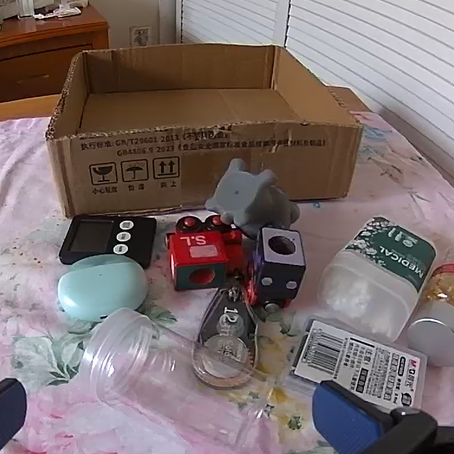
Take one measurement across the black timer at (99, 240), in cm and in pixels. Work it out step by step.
Actual size ≈ 6.9 cm
Opposite edges: (64, 239), (152, 242)
Size in pixels = √((152 - 64)² + (242 - 239)²) = 88 px
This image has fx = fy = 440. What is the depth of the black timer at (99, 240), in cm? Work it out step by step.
Depth = focal length · actual size / size in pixels = 440 · 6.9 / 88 = 34.5 cm
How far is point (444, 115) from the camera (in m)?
0.514
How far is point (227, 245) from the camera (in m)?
0.303
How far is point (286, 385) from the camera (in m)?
0.253
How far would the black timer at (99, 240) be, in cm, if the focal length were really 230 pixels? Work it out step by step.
Depth = focal length · actual size / size in pixels = 230 · 6.9 / 88 = 18.0 cm
